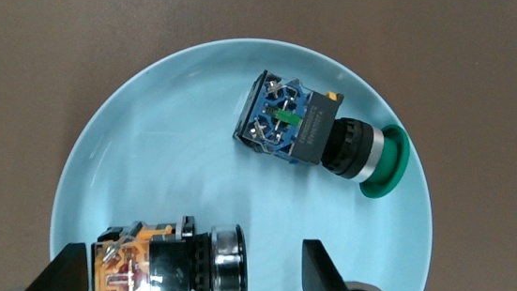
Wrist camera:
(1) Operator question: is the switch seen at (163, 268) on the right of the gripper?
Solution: nope
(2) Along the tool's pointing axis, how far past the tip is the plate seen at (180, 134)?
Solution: 2.9 centimetres
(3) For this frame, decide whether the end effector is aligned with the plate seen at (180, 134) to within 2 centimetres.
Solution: nope
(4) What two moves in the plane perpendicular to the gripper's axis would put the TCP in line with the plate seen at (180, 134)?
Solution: 1.0 centimetres to the left / 4.8 centimetres up
